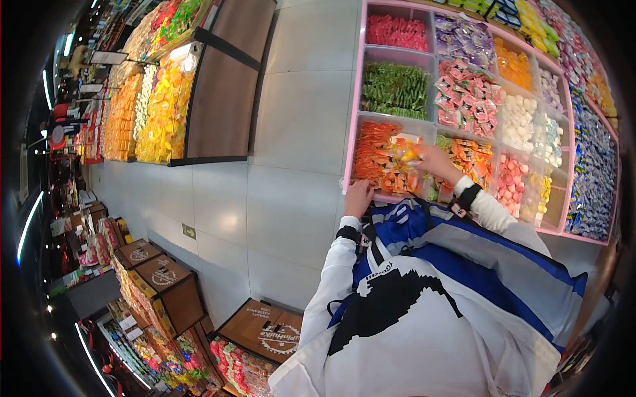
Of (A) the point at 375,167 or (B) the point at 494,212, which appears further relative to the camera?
(A) the point at 375,167

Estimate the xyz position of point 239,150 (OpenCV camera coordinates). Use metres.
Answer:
(-0.641, -0.364, 1.408)

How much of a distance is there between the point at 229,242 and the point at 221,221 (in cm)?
22.0

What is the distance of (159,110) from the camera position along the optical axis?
2.954 ft

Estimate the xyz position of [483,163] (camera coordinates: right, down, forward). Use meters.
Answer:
(0.512, -0.115, 0.504)

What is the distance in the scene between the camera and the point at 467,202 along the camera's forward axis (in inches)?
14.85

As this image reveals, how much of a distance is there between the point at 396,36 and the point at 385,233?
0.718 meters

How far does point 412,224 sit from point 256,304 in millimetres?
1863

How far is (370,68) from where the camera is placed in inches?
24.02

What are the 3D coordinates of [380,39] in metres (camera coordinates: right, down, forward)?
(0.210, -0.608, 0.575)

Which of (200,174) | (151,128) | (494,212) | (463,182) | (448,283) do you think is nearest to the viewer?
(448,283)

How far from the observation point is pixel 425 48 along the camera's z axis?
531mm

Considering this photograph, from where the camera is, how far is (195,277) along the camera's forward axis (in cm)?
210.9

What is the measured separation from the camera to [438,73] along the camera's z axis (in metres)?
0.486

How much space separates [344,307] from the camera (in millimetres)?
281

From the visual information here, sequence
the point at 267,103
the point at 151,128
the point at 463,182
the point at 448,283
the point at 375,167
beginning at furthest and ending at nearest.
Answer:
the point at 267,103, the point at 151,128, the point at 375,167, the point at 463,182, the point at 448,283

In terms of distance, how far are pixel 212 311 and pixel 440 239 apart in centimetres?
297.2

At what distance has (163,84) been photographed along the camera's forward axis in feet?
2.778

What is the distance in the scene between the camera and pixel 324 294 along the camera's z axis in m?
0.383

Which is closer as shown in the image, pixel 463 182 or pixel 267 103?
pixel 463 182

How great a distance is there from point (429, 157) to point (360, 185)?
214 millimetres

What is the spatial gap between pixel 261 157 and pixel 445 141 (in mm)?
1383
